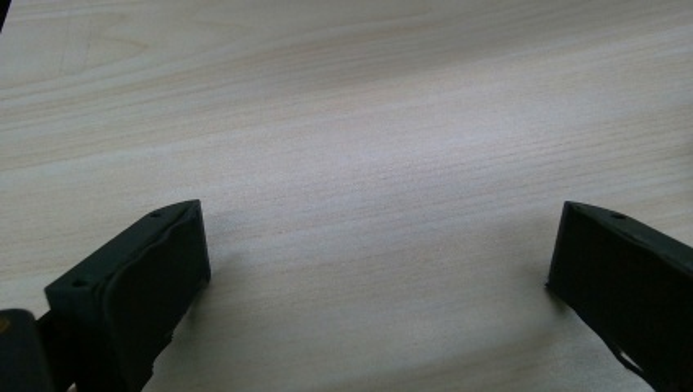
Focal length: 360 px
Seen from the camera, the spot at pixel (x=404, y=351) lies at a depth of 92 millimeters.
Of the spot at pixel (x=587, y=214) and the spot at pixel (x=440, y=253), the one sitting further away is the spot at pixel (x=440, y=253).
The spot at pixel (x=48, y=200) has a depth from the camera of 112 millimeters.
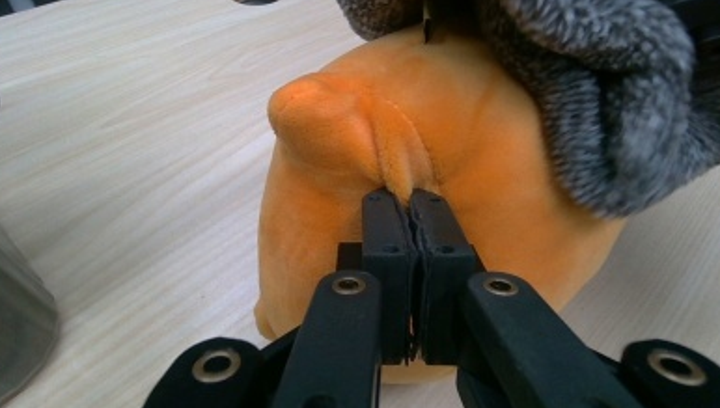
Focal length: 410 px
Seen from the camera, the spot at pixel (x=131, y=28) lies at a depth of 315 millimeters.
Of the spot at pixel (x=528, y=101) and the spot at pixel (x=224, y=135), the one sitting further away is the spot at pixel (x=224, y=135).
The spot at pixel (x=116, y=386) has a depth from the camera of 162 millimeters.
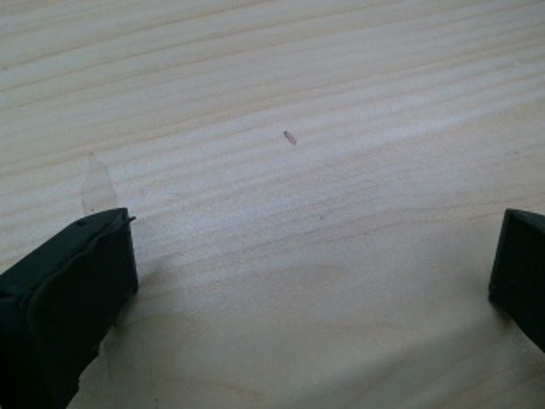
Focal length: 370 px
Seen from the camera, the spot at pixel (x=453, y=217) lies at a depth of 105 millimeters.
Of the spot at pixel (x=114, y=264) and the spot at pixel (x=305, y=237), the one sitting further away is the spot at pixel (x=305, y=237).
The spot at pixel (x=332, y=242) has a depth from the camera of 103 millimeters.
